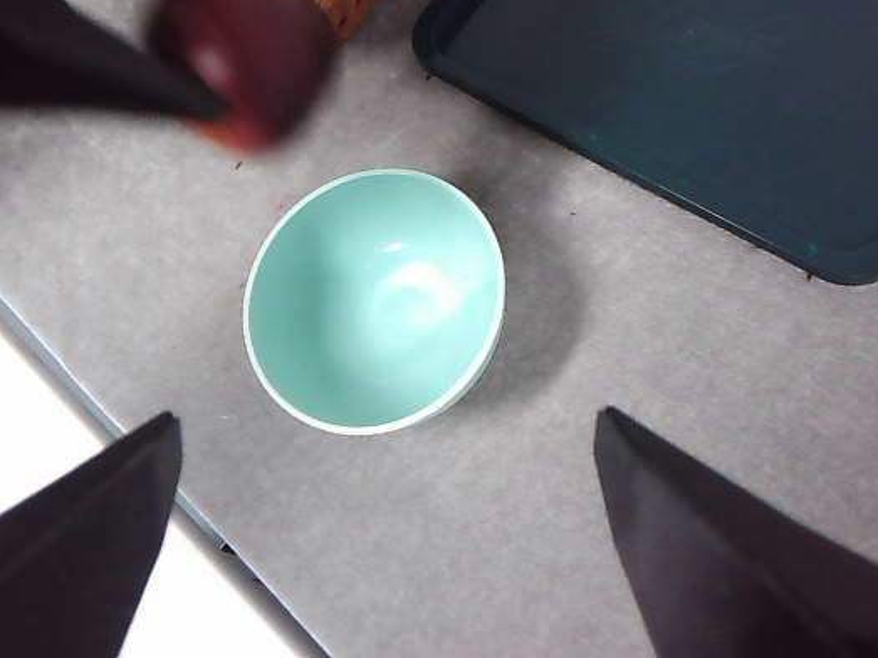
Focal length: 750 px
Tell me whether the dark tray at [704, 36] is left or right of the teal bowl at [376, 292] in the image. right
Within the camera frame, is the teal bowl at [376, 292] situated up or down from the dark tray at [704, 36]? down
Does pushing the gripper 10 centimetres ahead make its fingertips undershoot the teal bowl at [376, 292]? yes
